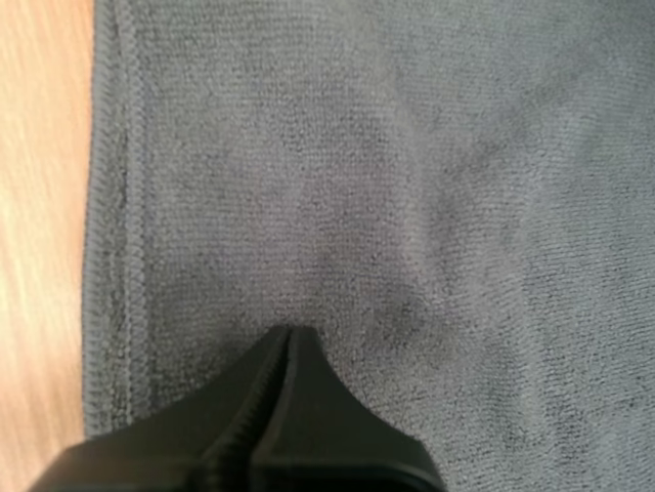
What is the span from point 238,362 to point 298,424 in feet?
0.117

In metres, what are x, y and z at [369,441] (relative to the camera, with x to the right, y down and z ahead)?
(0.005, 0.028, 0.057)

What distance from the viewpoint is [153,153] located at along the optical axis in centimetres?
11.3

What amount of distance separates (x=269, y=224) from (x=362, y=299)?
0.127 feet

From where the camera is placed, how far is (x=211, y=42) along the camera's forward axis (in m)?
0.119

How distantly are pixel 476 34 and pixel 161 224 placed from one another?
0.426 ft

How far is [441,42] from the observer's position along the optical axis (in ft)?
0.468

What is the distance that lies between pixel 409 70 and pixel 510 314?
3.77 inches

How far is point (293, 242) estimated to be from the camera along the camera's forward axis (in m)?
0.125

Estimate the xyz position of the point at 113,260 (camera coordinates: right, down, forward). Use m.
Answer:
(-0.060, 0.005, 0.107)

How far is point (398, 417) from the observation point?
0.438 feet

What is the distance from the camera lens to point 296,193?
0.125m

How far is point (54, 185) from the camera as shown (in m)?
0.103

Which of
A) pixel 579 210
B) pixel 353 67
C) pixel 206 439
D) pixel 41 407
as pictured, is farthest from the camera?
pixel 579 210

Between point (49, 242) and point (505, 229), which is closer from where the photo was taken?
point (49, 242)

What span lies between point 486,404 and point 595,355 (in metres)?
0.055

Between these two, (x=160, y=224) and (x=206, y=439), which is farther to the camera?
(x=160, y=224)

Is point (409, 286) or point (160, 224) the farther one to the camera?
point (409, 286)

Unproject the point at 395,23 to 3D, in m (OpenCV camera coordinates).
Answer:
(0.021, -0.076, 0.136)

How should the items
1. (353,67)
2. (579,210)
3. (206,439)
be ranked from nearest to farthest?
1. (206,439)
2. (353,67)
3. (579,210)

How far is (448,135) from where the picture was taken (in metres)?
0.144

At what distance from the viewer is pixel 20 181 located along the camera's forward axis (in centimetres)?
10.1

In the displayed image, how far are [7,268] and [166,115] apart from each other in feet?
0.188
